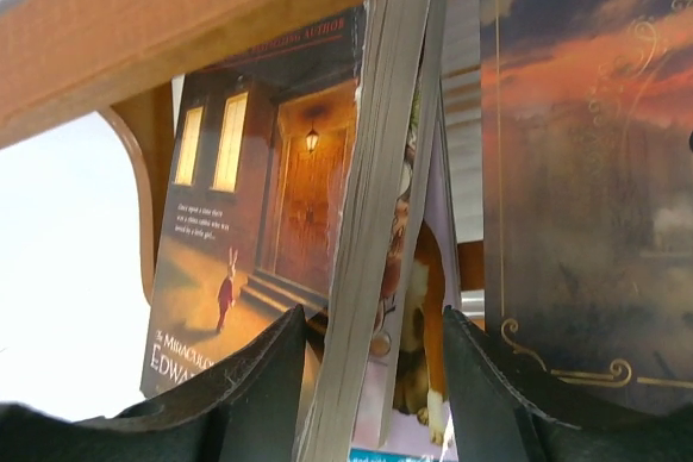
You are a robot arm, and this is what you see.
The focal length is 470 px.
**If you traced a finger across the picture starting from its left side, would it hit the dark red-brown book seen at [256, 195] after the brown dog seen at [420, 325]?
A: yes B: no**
B

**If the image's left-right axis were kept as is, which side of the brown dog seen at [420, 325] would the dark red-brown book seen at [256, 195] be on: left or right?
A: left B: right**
A

